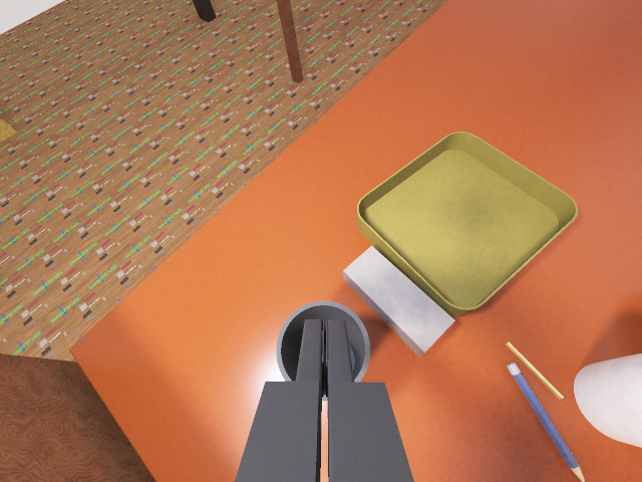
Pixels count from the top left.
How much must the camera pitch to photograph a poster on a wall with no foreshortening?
approximately 62°
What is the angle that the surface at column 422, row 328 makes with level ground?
approximately 0°
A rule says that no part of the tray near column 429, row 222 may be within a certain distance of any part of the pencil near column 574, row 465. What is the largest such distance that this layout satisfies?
approximately 6.6 cm
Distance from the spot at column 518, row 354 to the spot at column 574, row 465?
approximately 10.4 cm
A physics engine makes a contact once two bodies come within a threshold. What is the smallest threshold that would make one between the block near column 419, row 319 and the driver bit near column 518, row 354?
approximately 6.7 cm
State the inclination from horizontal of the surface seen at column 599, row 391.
approximately 87°
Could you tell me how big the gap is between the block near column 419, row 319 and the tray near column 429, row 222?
approximately 0.8 cm
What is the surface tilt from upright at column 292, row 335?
approximately 3°
